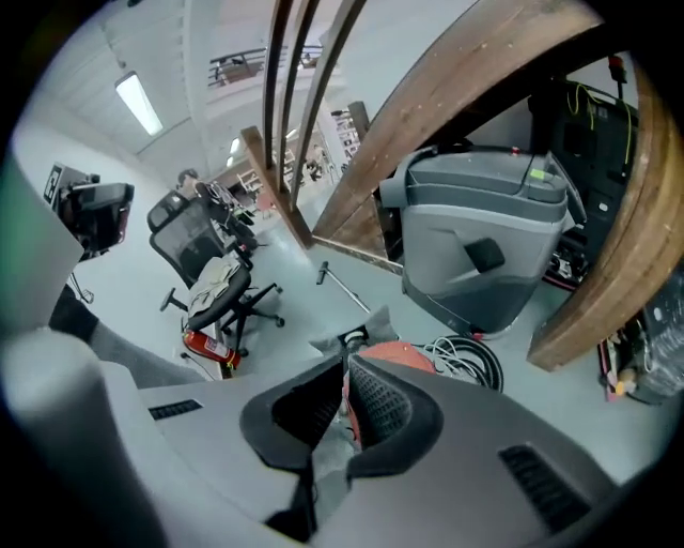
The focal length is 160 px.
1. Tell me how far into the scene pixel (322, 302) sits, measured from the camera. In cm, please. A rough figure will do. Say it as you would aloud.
one hundred eighteen centimetres
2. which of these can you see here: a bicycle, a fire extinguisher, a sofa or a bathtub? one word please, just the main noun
extinguisher
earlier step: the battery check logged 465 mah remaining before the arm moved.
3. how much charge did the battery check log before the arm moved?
465 mah
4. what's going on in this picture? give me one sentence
a gripper is pointing into a workshop-like room with a big grey machine among wooden beams, a black office chair with cloth on it, and a red fire extinguisher on a pale floor.
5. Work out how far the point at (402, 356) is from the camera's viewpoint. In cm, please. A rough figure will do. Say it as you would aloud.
thirty-three centimetres
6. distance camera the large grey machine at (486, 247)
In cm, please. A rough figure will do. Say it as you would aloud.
thirty-three centimetres
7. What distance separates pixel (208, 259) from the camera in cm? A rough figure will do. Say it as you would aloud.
one hundred five centimetres
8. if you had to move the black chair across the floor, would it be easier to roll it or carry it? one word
roll
